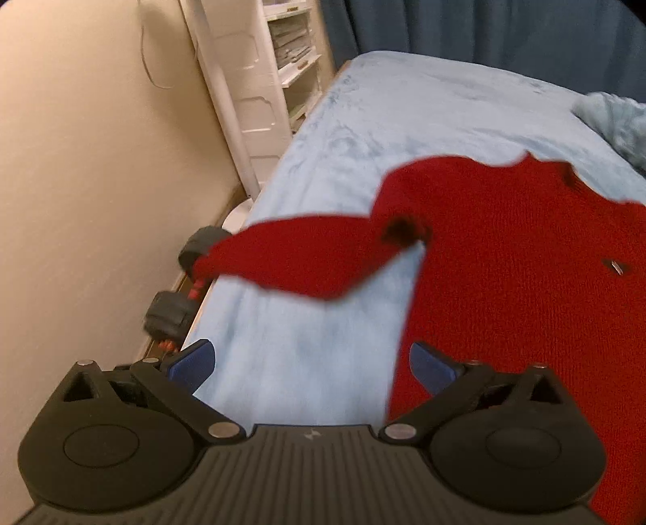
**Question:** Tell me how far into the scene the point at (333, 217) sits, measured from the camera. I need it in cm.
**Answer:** around 30.3 centimetres

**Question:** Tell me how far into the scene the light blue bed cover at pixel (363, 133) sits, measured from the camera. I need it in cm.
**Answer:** around 47.4 centimetres

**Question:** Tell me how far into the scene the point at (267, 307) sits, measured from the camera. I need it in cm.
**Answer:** around 29.5 centimetres

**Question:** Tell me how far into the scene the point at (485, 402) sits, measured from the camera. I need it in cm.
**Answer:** around 8.0 centimetres

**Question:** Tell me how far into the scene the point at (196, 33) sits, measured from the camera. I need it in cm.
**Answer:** around 52.7 centimetres

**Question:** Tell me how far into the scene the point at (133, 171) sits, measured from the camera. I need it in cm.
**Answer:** around 63.1 centimetres

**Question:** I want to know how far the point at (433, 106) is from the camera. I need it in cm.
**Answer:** around 54.4 centimetres

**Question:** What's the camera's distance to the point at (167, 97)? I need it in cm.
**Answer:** around 67.3 centimetres

